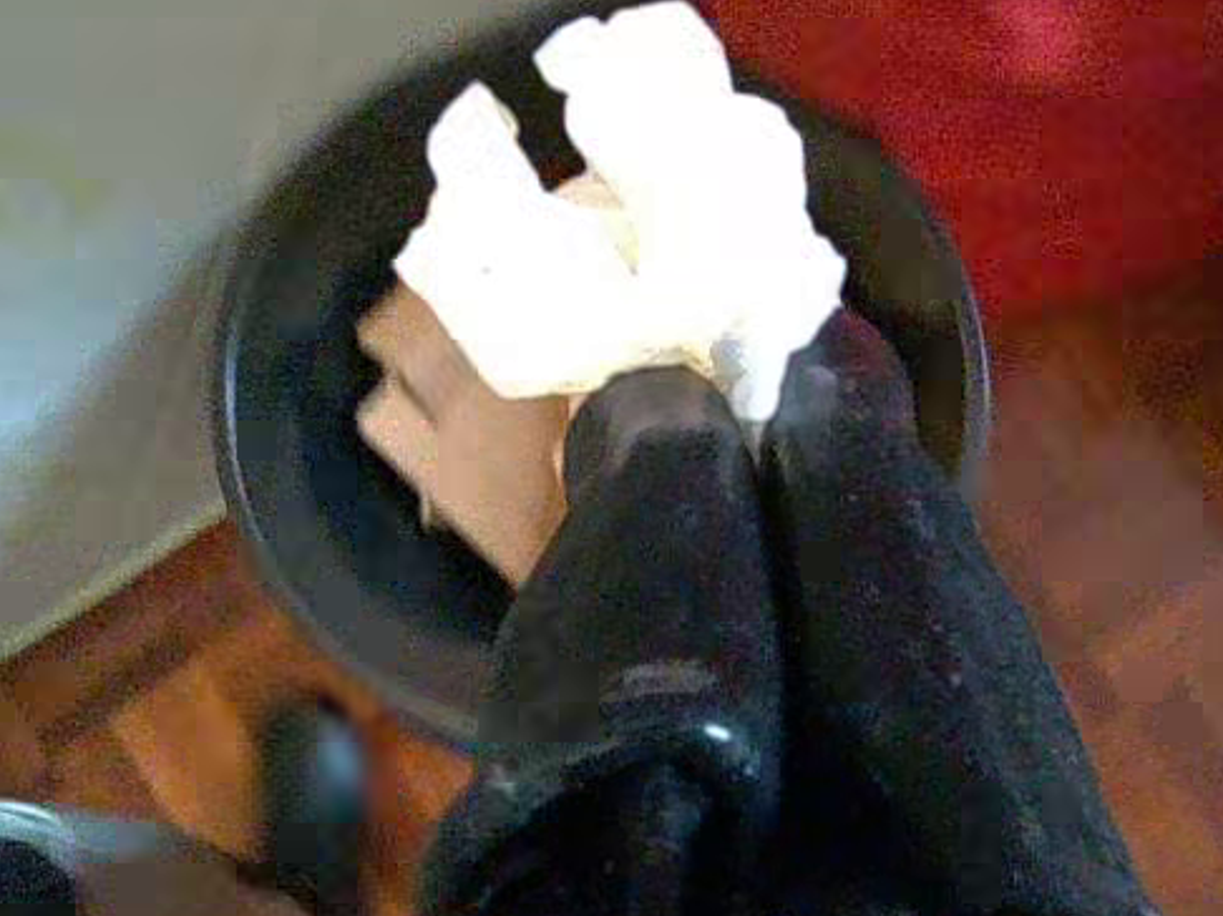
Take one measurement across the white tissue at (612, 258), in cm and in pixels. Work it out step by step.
Physical span ≈ 3.9 cm
Opposite edges: (478, 368), (784, 117)
Apparent span = sqrt((784 - 478)^2 + (368 - 117)^2) = 396 px
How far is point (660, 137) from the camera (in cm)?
9.4
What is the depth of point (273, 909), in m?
0.572
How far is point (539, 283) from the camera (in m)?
0.092
